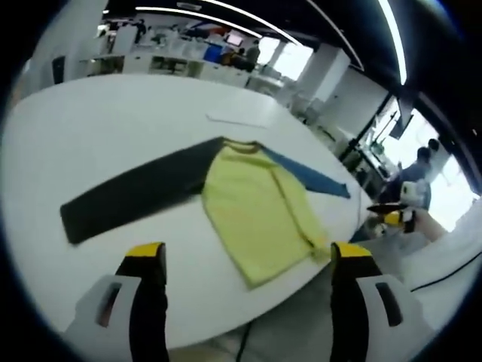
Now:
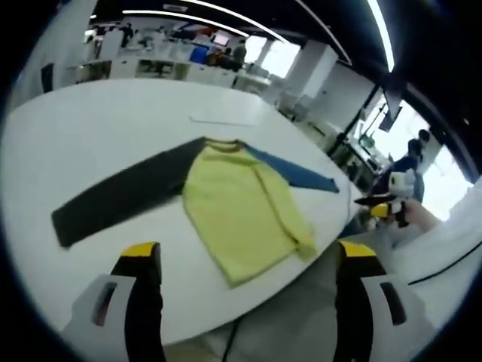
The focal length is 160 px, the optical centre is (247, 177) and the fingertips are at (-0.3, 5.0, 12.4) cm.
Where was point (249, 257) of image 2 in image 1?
[267, 259]
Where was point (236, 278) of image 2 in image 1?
[254, 280]
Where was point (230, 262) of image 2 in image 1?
[249, 264]
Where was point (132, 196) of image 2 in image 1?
[149, 194]
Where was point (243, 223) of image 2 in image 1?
[262, 225]
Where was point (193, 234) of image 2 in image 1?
[212, 234]
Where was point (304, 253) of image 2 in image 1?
[318, 256]
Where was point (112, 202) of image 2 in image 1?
[127, 199]
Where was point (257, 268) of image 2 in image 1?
[274, 270]
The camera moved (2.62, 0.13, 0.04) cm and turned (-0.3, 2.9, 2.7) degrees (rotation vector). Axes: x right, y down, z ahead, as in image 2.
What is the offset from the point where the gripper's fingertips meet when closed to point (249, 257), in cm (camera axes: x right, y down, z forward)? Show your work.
Same point in image 1: (267, 259)
Lens distortion: too large to triangulate
Depth ≈ 26.4 cm
Right of the camera ≈ 0.3 cm
Down from the camera ≈ 14.5 cm
Offset = (right, down, depth) - fingertips = (0.3, 14.5, 26.4) - (-0.3, 5.0, 12.4) = (0.6, 9.5, 14.0) cm
Between the fingers? no
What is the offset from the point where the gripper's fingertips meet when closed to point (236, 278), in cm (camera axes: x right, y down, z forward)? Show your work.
Same point in image 1: (254, 280)
Lens distortion: too large to triangulate
Depth ≈ 22.2 cm
Right of the camera ≈ -1.9 cm
Down from the camera ≈ 16.5 cm
Offset = (right, down, depth) - fingertips = (-1.9, 16.5, 22.2) - (-0.3, 5.0, 12.4) = (-1.6, 11.5, 9.8) cm
Between the fingers? no
